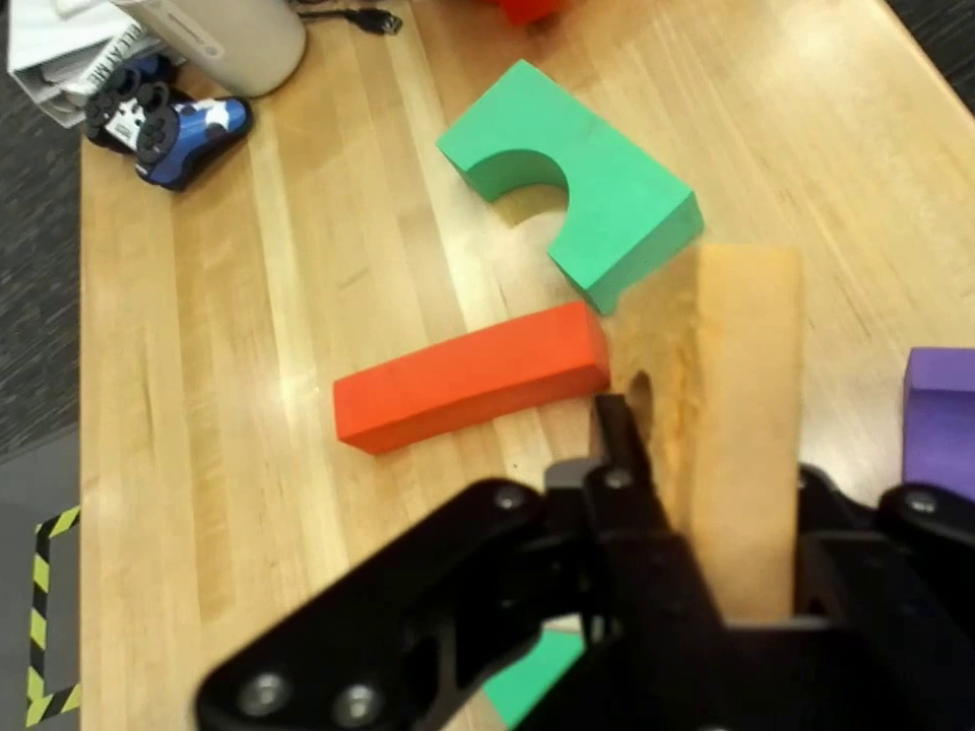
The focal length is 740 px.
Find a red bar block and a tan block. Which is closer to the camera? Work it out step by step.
Red bar block: pixel (474, 375), depth ≈ 38.8 cm
Tan block: pixel (749, 405), depth ≈ 11.5 cm
Comparison: 11.5 < 38.8
Answer: tan block
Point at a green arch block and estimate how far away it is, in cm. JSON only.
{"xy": [612, 182], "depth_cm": 39.5}
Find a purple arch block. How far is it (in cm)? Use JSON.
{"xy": [962, 425], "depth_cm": 30.7}
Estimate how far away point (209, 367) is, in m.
0.516
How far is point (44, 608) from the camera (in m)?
1.877
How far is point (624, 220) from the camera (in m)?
0.385
